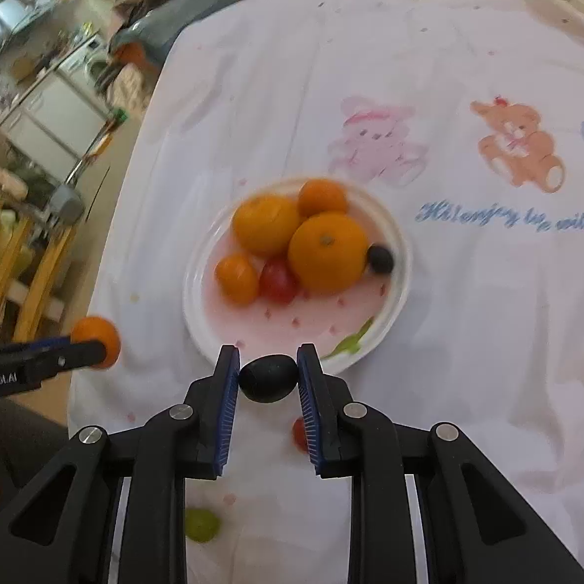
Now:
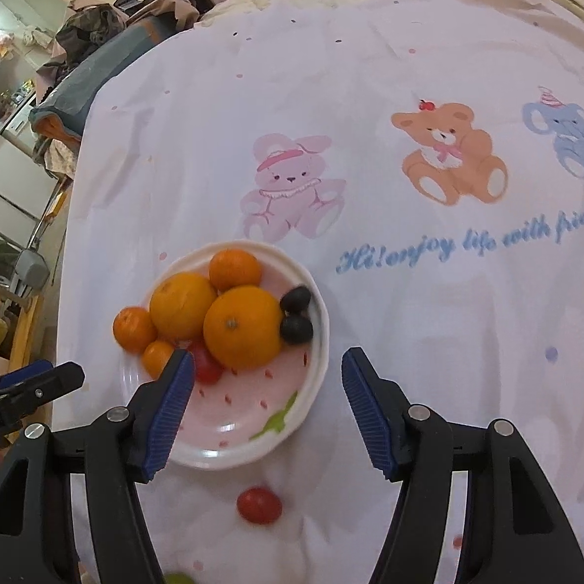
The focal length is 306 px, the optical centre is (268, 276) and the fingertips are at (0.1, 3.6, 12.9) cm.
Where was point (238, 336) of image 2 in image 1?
[330, 252]
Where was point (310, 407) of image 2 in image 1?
[385, 334]
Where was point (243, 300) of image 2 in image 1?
[335, 223]
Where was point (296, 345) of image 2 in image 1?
[378, 274]
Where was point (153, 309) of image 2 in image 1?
[238, 220]
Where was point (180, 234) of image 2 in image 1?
[263, 166]
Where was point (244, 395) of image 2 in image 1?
[313, 320]
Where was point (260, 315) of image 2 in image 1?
[352, 237]
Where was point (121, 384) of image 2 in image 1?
[181, 287]
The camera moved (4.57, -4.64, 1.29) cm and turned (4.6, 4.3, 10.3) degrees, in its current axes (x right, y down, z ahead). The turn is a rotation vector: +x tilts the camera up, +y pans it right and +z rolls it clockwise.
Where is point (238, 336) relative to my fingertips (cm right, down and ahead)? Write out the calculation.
In image 1: (330, 252)
Lens distortion: small
With the camera's turn undone = (330, 252) rotated by (-4.6, -4.3, -10.3) degrees = (303, 268)
Parallax in y = 268 − 336 = -68 px
Pixels from centre = 268 − 276 = -8 px
Depth = (focal length × move down − pixels from centre × move ahead) / parallax = (306 × (-4.64) − (-8) × 1.29) / (-68) = (-1419.84 − (-10.32)) / (-68) = -1409.52 / (-68) = 20.7 cm
Right of the camera = (x − centre x) × depth / focal length = (238 − 268) × 20.7 / 306 = -2.0 cm
Down from the camera = (y − centre y) × depth / focal length = (336 − 276) × 20.7 / 306 = 4.1 cm
From the fingertips = (right, down, depth) − fingertips = (-2.0, 4.1, 20.7) − (0.1, 3.6, 12.9) = (-2.1, 0.5, 7.8) cm
Between the fingers? no
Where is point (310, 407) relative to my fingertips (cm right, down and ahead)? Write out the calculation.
In image 1: (385, 334)
Lens distortion: too large to triangulate
Estimated depth ≈ 18.4 cm
Right of the camera ≈ 2.7 cm
Down from the camera ≈ 8.5 cm
From the fingertips = (right, down, depth) − fingertips = (2.7, 8.5, 18.4) − (0.1, 3.6, 12.9) = (2.6, 4.9, 5.5) cm
Between the fingers? no
